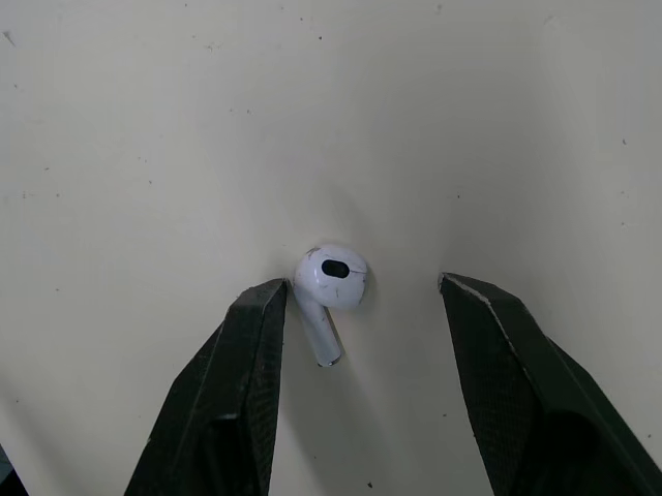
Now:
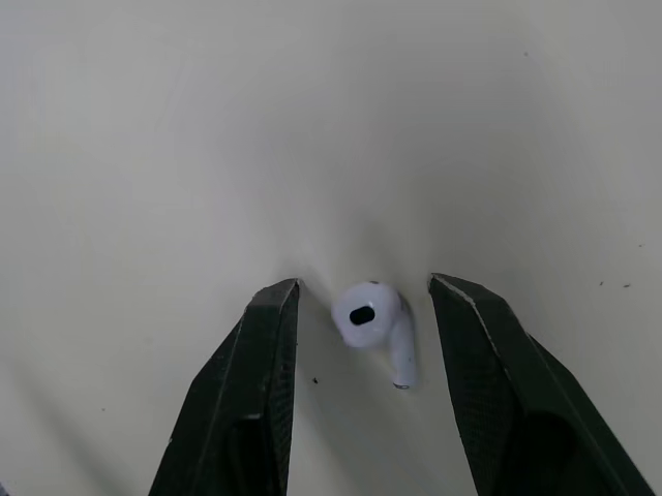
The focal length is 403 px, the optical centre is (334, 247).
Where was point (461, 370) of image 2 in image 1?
on the gripper
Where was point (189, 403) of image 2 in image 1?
on the gripper
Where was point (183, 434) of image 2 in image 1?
on the gripper
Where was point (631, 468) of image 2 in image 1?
on the gripper
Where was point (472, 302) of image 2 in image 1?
on the gripper
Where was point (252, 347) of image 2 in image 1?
on the gripper
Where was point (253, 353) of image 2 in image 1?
on the gripper
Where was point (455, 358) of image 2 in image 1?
on the gripper
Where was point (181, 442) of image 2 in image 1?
on the gripper
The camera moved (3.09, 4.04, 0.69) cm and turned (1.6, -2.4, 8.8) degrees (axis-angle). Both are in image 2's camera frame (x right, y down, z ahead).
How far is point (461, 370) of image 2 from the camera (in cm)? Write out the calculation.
In image 1: it moves with the camera, so can't triangulate
Depth by eye ~ 7.7 cm
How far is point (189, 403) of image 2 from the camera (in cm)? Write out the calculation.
In image 1: it moves with the camera, so can't triangulate
Depth by eye ~ 6.3 cm
